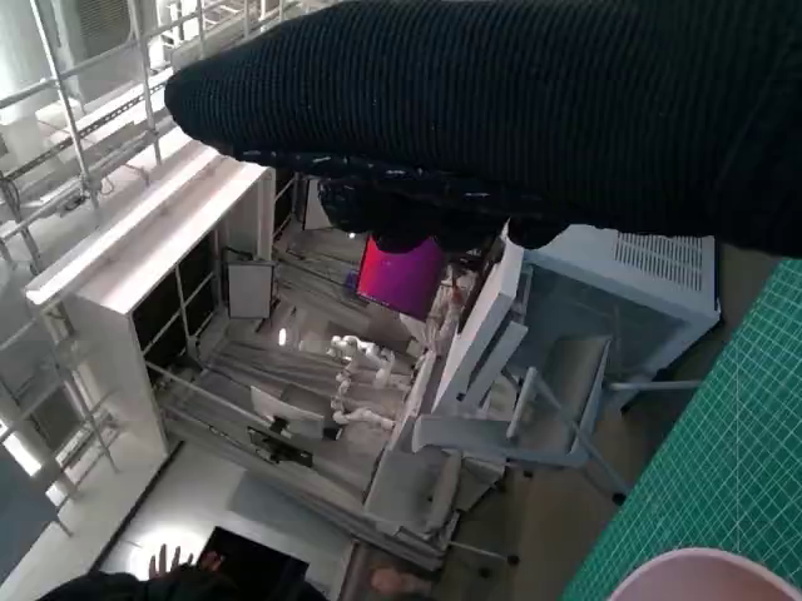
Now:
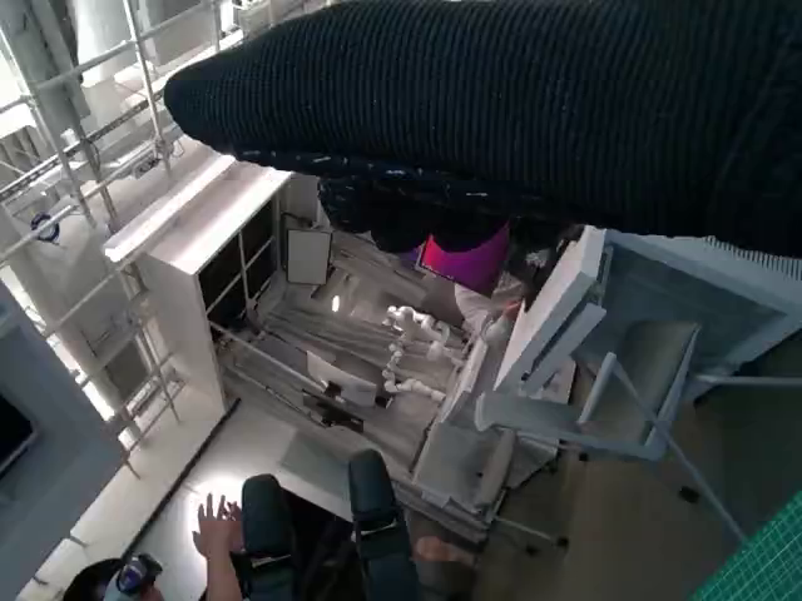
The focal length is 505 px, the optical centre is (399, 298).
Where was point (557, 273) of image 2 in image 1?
[482, 295]
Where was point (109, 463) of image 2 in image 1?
[36, 522]
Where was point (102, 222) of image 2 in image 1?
[23, 263]
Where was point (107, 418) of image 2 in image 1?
[32, 473]
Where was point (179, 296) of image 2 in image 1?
[112, 336]
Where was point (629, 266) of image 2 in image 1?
[553, 284]
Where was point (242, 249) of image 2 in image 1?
[180, 286]
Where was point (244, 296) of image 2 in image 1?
[185, 333]
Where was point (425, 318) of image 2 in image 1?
[369, 346]
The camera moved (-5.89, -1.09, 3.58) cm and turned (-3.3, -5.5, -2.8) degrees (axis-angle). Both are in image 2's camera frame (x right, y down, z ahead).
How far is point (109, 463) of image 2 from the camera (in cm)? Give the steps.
In image 1: (36, 522)
Lens distortion: small
With the camera's turn undone = (36, 522) rotated by (3.3, 5.5, 2.8) degrees = (103, 461)
Parallax in x = 103 - 109 = -6 px, too small to triangulate
Depth ≈ 308.3 cm
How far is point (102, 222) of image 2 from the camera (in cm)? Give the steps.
In image 1: (23, 263)
Lens distortion: small
With the camera's turn undone = (23, 263) rotated by (3.3, 5.5, 2.8) degrees = (94, 221)
Parallax in x = 94 - 102 = -8 px, too small to triangulate
Depth ≈ 263.0 cm
